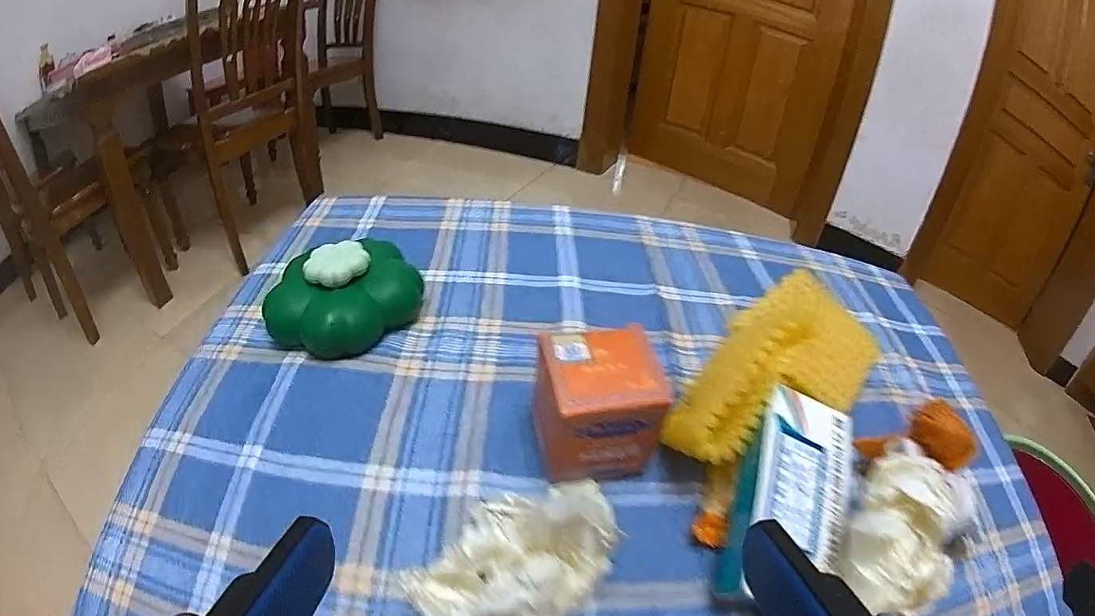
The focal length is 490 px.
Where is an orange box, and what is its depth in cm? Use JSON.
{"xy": [602, 392], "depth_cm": 17.7}
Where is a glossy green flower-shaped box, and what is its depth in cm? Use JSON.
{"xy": [325, 321], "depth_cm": 23.2}
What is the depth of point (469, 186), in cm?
165.5
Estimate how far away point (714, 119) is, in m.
1.689
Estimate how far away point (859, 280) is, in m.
0.361
